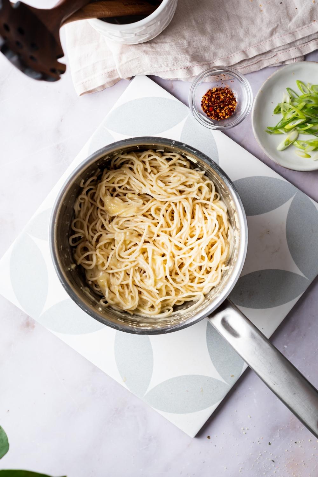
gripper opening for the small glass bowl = 0.065 m.
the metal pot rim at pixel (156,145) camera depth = 0.514 m.
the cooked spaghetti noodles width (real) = 0.154 m.
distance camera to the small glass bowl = 0.593 m.
